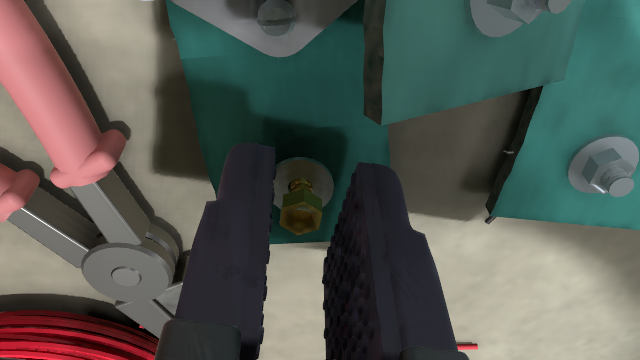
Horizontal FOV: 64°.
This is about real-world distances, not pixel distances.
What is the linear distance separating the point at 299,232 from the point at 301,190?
0.44 inches

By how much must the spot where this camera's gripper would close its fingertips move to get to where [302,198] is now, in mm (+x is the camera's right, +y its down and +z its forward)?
(0, -4, -5)

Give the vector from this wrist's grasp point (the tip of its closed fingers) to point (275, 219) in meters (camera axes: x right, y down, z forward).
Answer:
(-0.008, 0.003, 0.015)

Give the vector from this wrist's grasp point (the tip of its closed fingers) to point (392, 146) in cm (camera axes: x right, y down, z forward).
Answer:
(2.5, -1.7, 1.2)

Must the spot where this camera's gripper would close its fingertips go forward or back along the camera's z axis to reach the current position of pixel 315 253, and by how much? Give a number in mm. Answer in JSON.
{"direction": "forward", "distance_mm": 38}

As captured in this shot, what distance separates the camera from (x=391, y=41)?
0.254ft

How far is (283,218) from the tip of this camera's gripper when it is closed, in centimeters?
0.6

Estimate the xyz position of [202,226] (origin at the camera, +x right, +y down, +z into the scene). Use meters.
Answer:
(-0.021, 0.008, 0.093)

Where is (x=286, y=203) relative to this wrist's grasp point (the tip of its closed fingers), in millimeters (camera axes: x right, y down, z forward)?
(-4, -2, -5)

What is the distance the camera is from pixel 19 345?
0.17 meters

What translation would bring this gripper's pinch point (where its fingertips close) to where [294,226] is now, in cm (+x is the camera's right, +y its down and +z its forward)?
(-0.2, 0.4, -0.1)

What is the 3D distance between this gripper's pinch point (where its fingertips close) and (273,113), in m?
0.03

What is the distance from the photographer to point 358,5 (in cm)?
11.1

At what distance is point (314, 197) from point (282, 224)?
11 millimetres

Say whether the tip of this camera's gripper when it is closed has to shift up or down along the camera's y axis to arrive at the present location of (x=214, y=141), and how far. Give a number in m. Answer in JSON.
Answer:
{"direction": "up", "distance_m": 0.018}

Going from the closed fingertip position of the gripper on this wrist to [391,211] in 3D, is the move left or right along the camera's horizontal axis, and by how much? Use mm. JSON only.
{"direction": "right", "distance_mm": 20}

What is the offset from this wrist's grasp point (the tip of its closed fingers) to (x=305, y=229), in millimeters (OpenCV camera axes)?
(1, 4, -1)

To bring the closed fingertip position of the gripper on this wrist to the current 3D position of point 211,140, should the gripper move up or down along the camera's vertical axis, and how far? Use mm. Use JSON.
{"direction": "up", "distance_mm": 18}

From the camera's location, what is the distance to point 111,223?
0.14m
